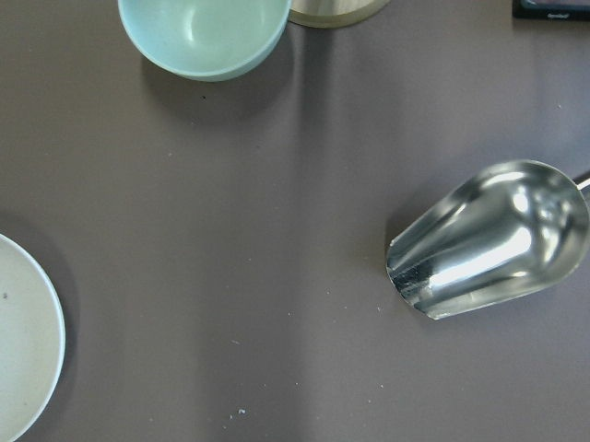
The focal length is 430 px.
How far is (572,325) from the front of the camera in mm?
340

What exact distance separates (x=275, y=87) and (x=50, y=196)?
22.2 cm

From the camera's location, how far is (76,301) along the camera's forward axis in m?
0.37

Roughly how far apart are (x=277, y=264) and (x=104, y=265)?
0.15m

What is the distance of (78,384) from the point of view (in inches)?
14.53

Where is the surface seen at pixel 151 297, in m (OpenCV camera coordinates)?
(-0.125, 0.068, 0.368)

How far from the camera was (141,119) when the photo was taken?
0.38m

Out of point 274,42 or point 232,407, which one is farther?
point 232,407

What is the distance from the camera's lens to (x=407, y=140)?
35.7 centimetres

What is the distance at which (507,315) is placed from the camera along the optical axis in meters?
0.34

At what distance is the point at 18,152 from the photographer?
15.12 inches

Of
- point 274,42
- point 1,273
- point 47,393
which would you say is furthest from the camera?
point 1,273

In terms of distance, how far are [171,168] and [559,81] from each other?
33.4 centimetres

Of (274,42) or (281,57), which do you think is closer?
(274,42)

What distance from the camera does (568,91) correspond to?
13.72 inches

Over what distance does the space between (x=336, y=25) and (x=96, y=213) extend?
10.45 inches

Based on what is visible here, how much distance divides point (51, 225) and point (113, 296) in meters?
0.09

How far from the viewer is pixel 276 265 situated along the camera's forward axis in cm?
36.1

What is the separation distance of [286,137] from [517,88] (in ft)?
0.64

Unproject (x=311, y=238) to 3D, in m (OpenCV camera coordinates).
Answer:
(0.013, 0.016, 0.360)

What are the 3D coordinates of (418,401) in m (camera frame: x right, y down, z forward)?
(0.100, 0.148, 0.346)

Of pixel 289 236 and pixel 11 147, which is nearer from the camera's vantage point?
pixel 289 236

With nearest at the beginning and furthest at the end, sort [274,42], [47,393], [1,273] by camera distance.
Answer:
[274,42]
[47,393]
[1,273]
